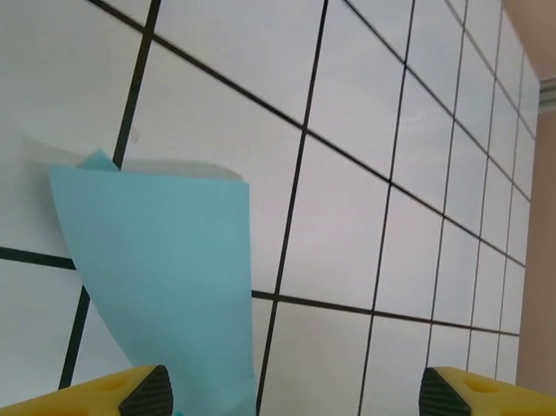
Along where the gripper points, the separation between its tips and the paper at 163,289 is 7.6 cm.
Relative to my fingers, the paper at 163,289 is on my left.
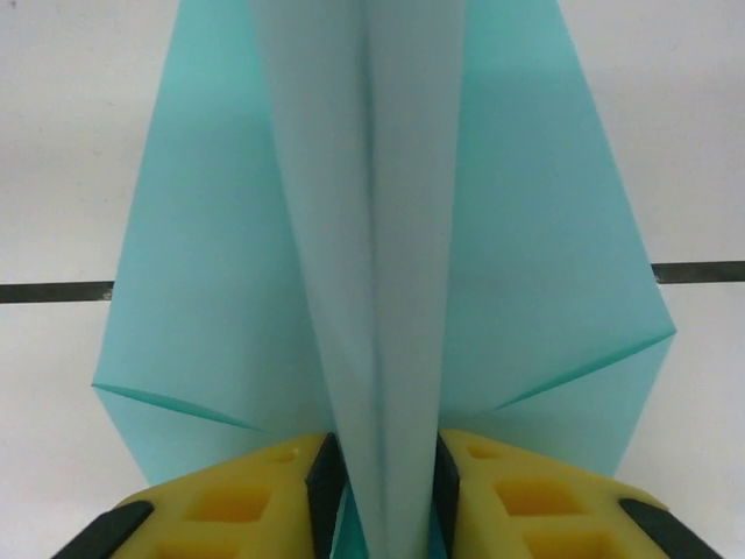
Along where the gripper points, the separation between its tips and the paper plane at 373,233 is 0.8 cm.
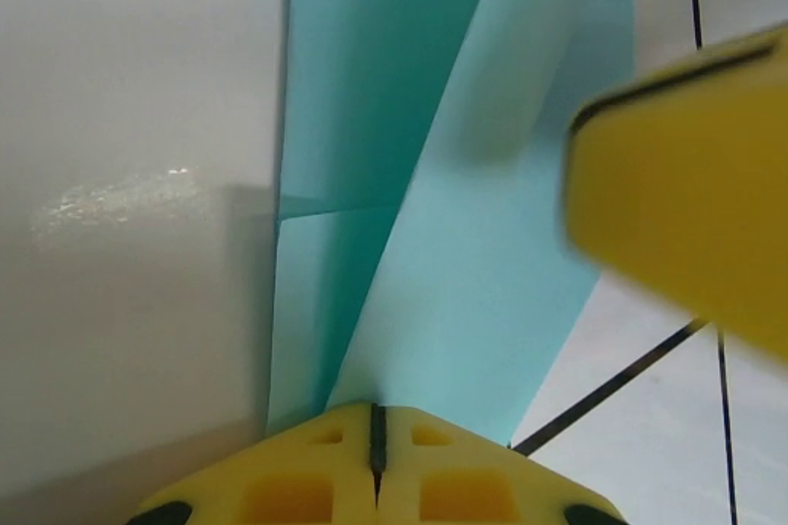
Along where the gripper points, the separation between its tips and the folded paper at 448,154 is 3.1 cm.
